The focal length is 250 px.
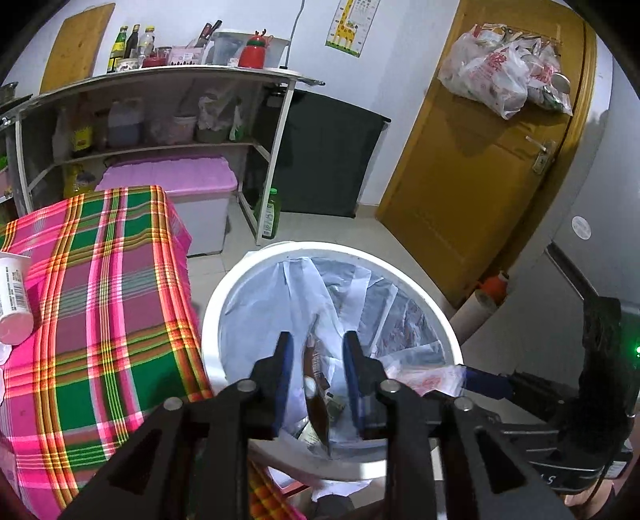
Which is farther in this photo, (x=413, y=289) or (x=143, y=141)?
(x=143, y=141)

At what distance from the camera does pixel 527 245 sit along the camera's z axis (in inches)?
30.81

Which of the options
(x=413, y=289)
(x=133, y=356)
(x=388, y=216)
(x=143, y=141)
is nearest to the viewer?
(x=133, y=356)

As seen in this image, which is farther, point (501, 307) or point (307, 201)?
point (307, 201)

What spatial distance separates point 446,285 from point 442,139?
31.47 inches

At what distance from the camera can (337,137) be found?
44.35 inches

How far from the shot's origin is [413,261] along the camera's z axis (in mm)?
1360

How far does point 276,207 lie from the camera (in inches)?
40.54

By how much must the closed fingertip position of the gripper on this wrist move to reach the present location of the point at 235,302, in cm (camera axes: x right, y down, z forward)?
(-7.2, -1.0, 8.2)

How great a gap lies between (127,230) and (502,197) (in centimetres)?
125.5

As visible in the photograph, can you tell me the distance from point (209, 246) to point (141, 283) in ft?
2.537

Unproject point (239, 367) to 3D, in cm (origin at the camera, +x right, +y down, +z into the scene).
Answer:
(-7.1, 8.6, 21.0)

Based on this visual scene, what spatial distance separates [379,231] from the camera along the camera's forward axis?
1.498m

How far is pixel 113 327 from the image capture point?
142 millimetres

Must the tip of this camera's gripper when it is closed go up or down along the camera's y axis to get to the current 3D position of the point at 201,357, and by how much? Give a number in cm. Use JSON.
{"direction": "down", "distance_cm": 2.6}

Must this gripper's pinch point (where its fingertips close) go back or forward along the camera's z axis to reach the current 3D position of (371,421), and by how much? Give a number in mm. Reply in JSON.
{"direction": "back", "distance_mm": 65}

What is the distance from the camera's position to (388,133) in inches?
47.71

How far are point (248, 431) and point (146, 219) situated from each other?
0.280 meters

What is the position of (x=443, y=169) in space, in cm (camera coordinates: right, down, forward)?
(67.6, -56.5, 109.9)

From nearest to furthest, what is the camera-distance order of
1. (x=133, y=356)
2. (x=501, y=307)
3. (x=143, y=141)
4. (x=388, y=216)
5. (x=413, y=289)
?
(x=133, y=356) < (x=413, y=289) < (x=501, y=307) < (x=143, y=141) < (x=388, y=216)

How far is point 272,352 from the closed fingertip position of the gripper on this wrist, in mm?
176

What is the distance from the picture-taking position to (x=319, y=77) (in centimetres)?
98.7

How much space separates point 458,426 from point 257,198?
1.182 metres

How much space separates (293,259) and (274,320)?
0.241 ft

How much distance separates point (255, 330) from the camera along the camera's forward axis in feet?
0.823

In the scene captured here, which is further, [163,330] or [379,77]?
[379,77]

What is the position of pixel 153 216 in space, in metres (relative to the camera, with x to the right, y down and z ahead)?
(-0.199, -0.071, 0.247)
